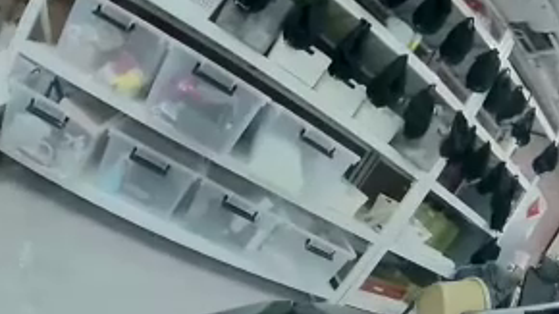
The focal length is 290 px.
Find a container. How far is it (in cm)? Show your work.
Pixel: (205, 101)
Edges: (159, 73), (245, 128)
Size in pixels = √((245 − 159)² + (128 − 73)²) = 102 px
Real size ≈ 37.8 cm
Distance = focal length × real size / size in pixels = 290 × 37.8 / 102 = 107.5 cm
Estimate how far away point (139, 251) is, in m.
1.225
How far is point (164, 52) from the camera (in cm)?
98.3
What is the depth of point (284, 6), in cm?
105.9
